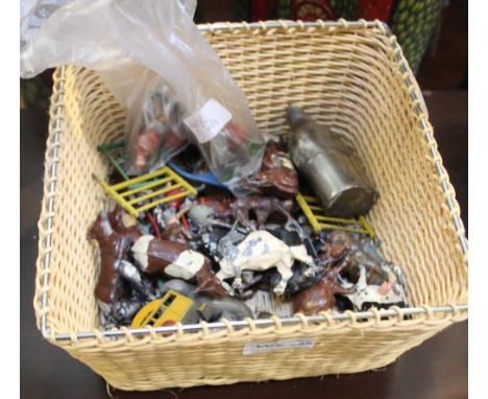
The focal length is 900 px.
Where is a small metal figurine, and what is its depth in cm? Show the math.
Pixel: (113, 264)
Edge pixels: (104, 212), (107, 317)
Apparent size = √((107 − 104)² + (317 − 212)²) = 105 px
Physical size ≈ 7.8 cm
Depth = focal length × physical size ÷ apparent size = 900 × 7.8 ÷ 105 = 66.9 cm
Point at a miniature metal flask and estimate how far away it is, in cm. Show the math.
Pixel: (328, 166)
Edge pixels: (288, 107), (363, 214)
Apparent size = √((363 − 288)² + (214 − 107)²) = 131 px
Physical size ≈ 10.7 cm
Depth = focal length × physical size ÷ apparent size = 900 × 10.7 ÷ 131 = 73.5 cm
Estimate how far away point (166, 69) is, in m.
0.679
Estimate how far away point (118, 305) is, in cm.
65.7
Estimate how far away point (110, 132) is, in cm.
76.5
